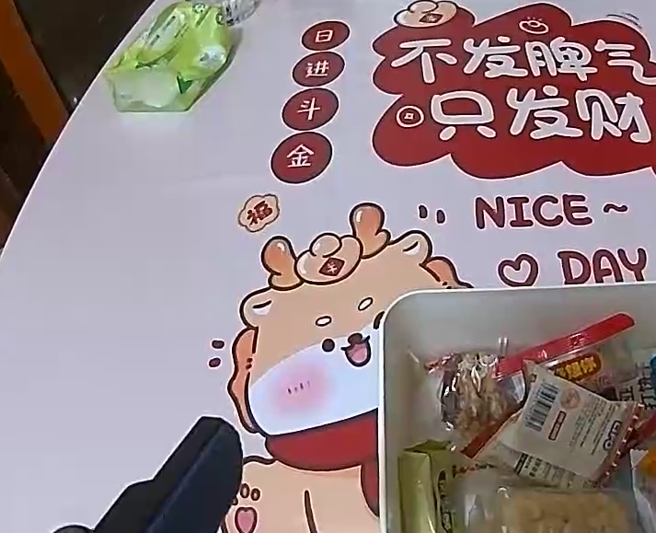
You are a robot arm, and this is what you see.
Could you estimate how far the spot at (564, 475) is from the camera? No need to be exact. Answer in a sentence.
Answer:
The scene depth at the spot at (564, 475) is 27 centimetres.
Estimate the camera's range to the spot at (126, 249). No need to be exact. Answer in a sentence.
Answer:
In this image, the depth of the spot at (126, 249) is roughly 47 centimetres.
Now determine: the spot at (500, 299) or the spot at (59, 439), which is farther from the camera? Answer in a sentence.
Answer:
Of the two, the spot at (500, 299) and the spot at (59, 439), the farther is the spot at (59, 439).
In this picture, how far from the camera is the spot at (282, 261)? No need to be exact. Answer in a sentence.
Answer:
The distance between the lens and the spot at (282, 261) is 43 centimetres.
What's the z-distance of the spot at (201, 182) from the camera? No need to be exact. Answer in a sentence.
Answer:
Seen from the camera, the spot at (201, 182) lies at a depth of 50 centimetres.
